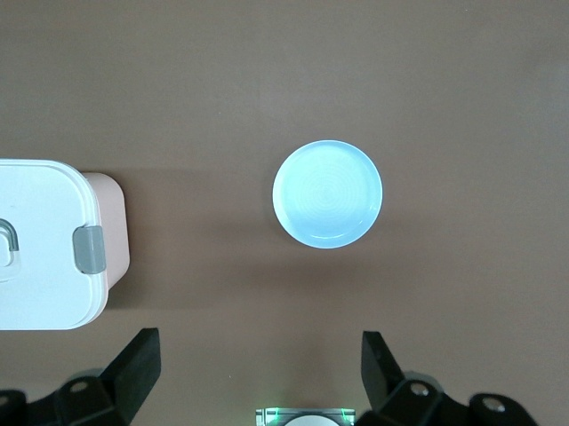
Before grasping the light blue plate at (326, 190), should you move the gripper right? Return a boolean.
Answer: True
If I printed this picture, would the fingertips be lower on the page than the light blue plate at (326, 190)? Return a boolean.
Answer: True.
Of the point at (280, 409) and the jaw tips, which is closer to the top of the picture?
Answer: The jaw tips are nearer the top of the picture than the point at (280, 409).
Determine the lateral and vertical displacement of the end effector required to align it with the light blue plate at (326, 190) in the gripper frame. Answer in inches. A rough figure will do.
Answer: You'd move 3 in right and 2 in up.
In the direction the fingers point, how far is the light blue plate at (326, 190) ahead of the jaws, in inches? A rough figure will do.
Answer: Looks like 17 in.
